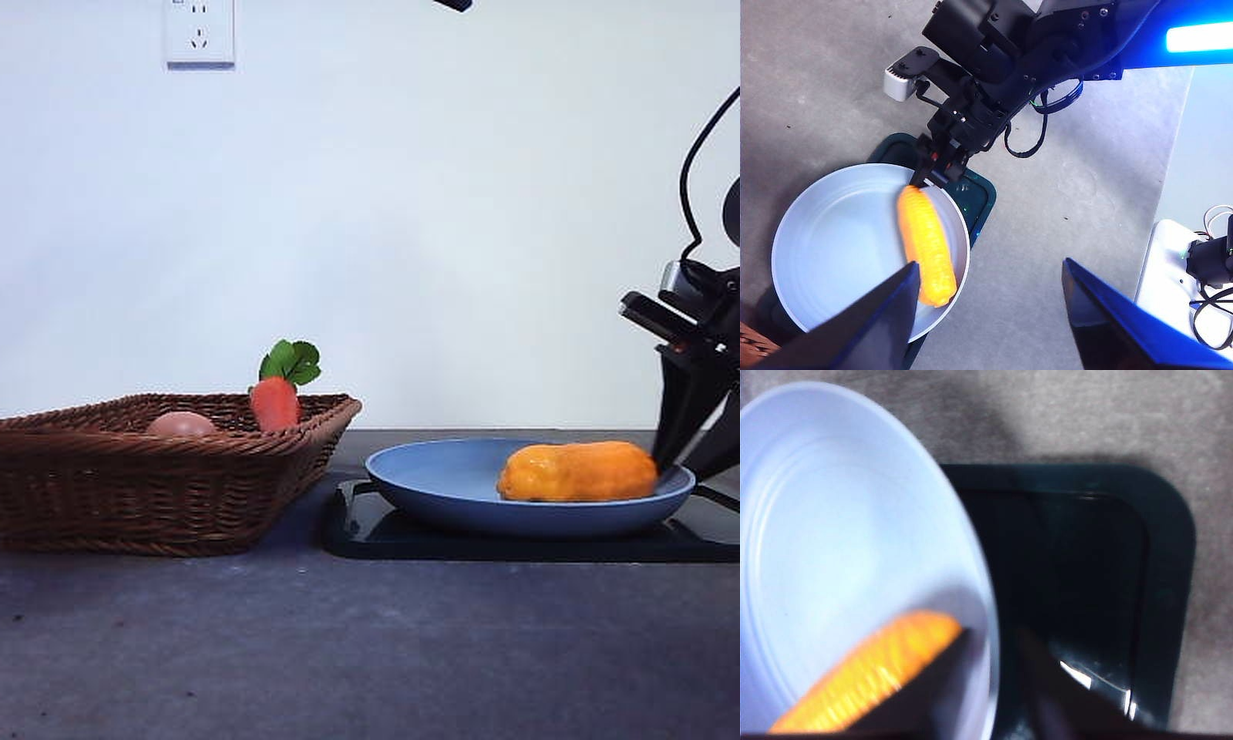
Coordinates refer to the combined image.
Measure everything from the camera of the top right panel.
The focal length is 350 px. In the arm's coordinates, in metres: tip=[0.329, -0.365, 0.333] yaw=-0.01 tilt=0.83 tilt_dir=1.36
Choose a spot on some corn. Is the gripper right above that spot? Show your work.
Corn: at (926, 244)
Where the gripper would land: (936, 330)
Error right in the picture ≈ -0.020 m
Error up in the picture ≈ 0.083 m
Picture right, in the arm's axes = (cos(yaw), sin(yaw)) = (cos(-0.01), sin(-0.01)) = (1.000, -0.010)
Picture up, in the arm's axes = (-sin(yaw), cos(yaw)) = (0.010, 1.000)
Move = error right · picture right + error up · picture up = -0.020 · (1.000, -0.010) + 0.083 · (0.010, 1.000) = (-0.019, 0.083) m
Target = tip + move = (0.329, -0.365) + (-0.019, 0.083) = (0.310, -0.282) m
Length of the move = √((-0.019)² + 0.083²) = 0.085 m
Lined up (within 0.02 m)? 0.085 ≥ 0.02, so no
